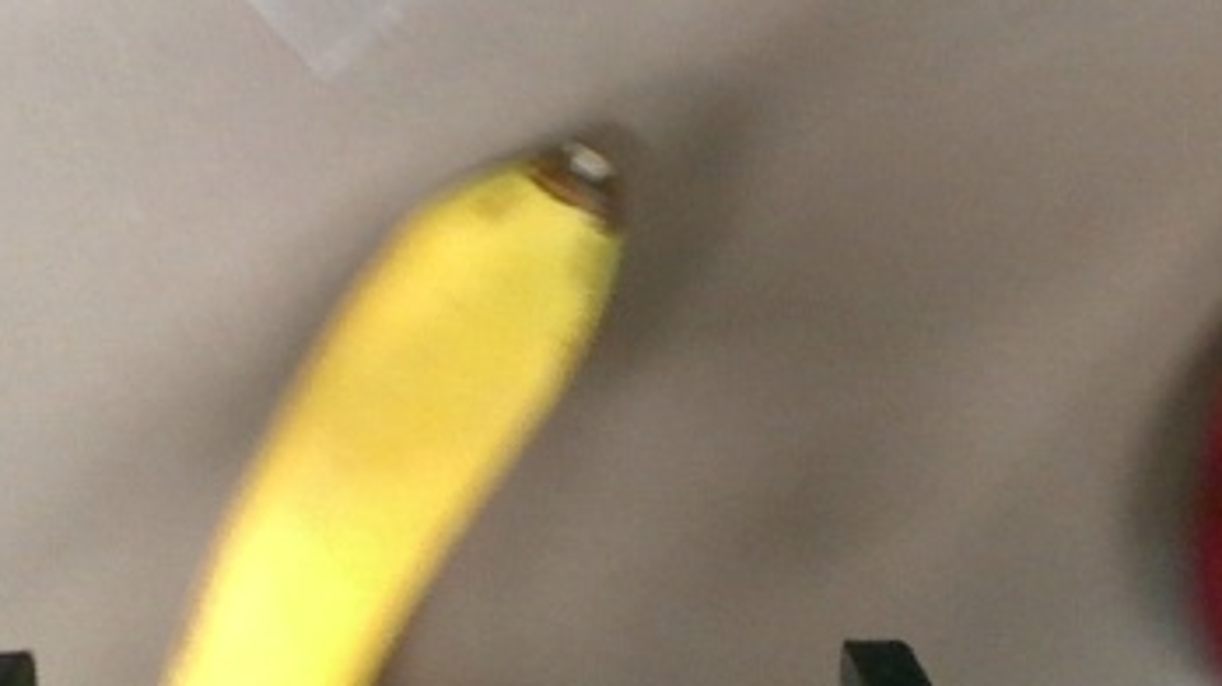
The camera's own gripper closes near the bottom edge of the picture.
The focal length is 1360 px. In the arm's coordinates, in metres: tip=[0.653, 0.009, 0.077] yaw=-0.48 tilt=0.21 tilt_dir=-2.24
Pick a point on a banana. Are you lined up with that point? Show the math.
Banana: pixel (456, 341)
Going straight down, the gripper lands at: (482, 446)
Offset right in the picture: about -0.004 m
Offset up in the picture: about 0.017 m
Picture right, in the arm's axes = (cos(yaw), sin(yaw)) = (cos(-0.48), sin(-0.48)) = (0.887, -0.462)
Picture up, in the arm's axes = (-sin(yaw), cos(yaw)) = (0.462, 0.887)
Move = offset right * picture right + offset up * picture up = -0.004 * (0.887, -0.462) + 0.017 * (0.462, 0.887) = (0.004, 0.017) m
Goal = tip + move = (0.653, 0.009) + (0.004, 0.017) = (0.657, 0.026) m
Distance to move = sqrt(0.004^2 + 0.017^2) = 0.017 m
Lined up (within 0.02 m)? 0.017 < 0.02, so yes
